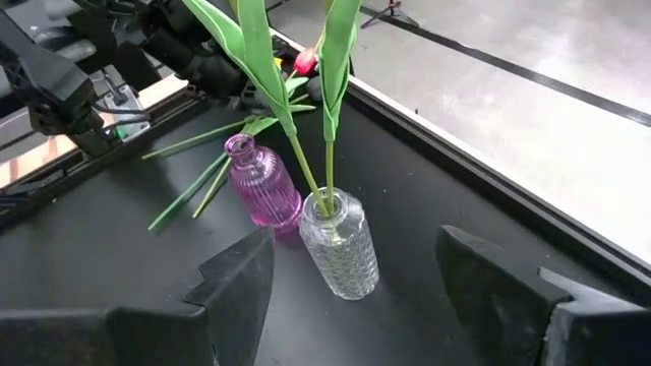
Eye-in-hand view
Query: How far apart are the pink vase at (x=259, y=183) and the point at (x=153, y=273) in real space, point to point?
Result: Around 19.4 centimetres, point to point.
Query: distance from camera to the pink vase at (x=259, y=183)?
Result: It's 34.0 centimetres away.
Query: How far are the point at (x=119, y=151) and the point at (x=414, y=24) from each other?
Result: Somewhere around 219.7 centimetres.
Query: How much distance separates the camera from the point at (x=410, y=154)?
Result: Close to 43.8 centimetres.
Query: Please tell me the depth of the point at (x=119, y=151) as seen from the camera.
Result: 55.2 centimetres or so.
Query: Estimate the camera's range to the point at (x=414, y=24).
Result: The depth is 225.6 centimetres.
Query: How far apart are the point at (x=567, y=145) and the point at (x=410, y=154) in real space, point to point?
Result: ~137.5 centimetres
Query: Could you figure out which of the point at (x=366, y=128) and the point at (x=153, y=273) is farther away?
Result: The point at (x=366, y=128) is further away.
